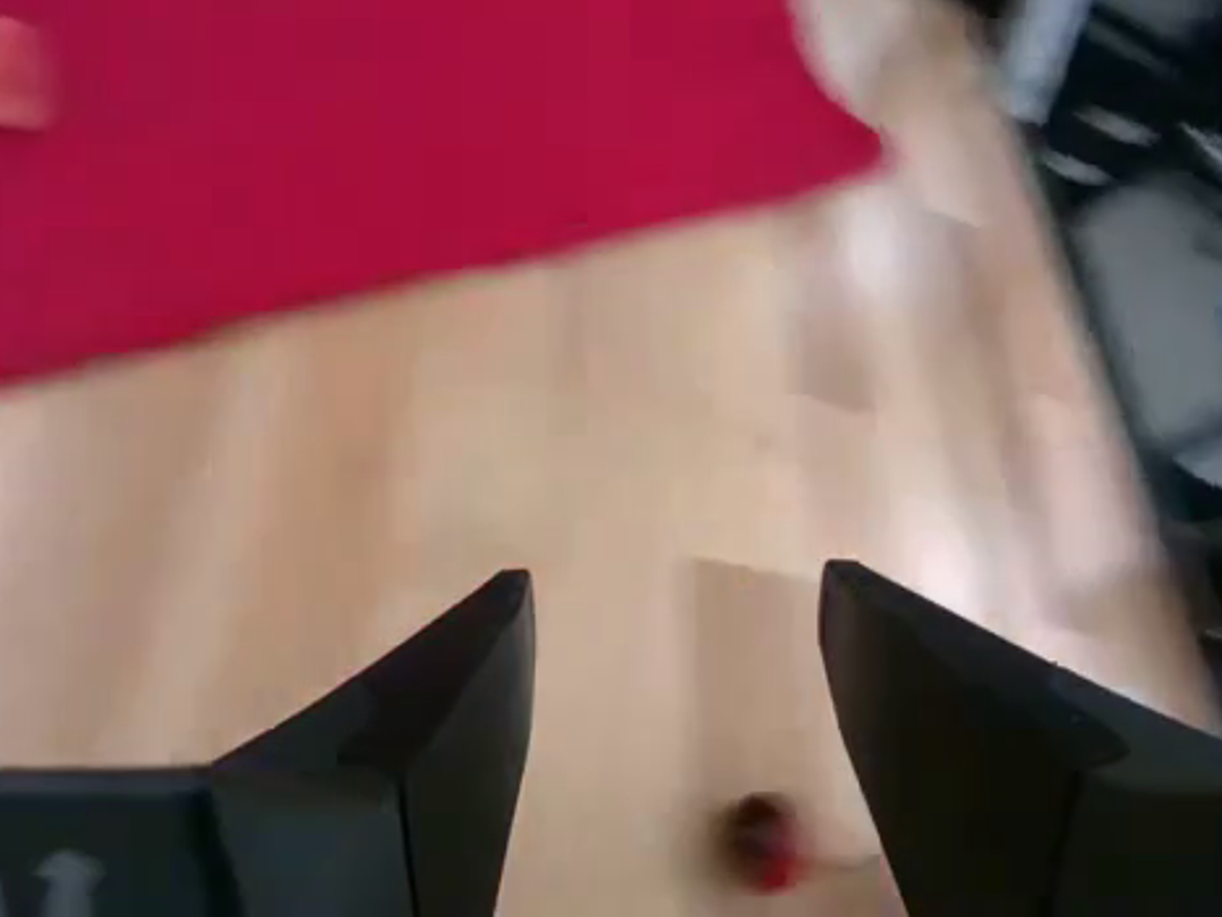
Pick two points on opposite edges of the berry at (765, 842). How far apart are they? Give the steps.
Physical size: about 1.9 cm
Endpoints: (727, 851), (799, 835)
Size in pixels = sqrt((799 - 727)^2 + (851 - 835)^2) = 74 px
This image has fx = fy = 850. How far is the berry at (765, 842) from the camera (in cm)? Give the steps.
Distance from the camera = focal length * physical size / size in pixels = 850 * 1.9 / 74 = 21.8 cm
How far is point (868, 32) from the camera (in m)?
0.47
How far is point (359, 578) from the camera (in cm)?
21.6
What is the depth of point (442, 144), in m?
0.29
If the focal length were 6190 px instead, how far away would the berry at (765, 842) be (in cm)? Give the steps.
Distance from the camera = focal length * physical size / size in pixels = 6190 * 1.9 / 74 = 158.9 cm
